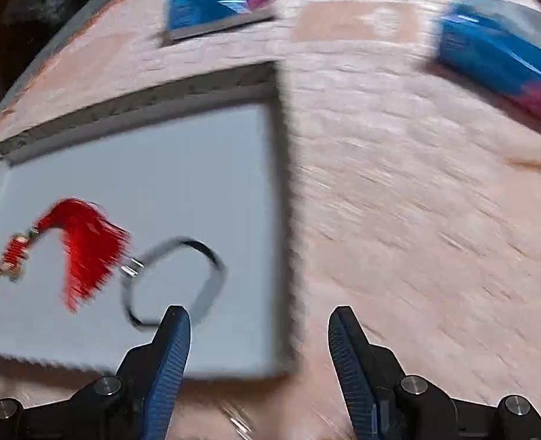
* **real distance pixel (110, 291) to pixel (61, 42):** 54.9 centimetres.
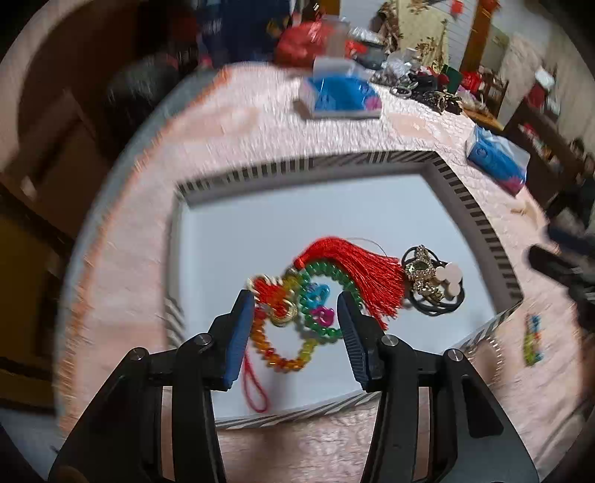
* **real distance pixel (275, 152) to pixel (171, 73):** 68.3 centimetres.
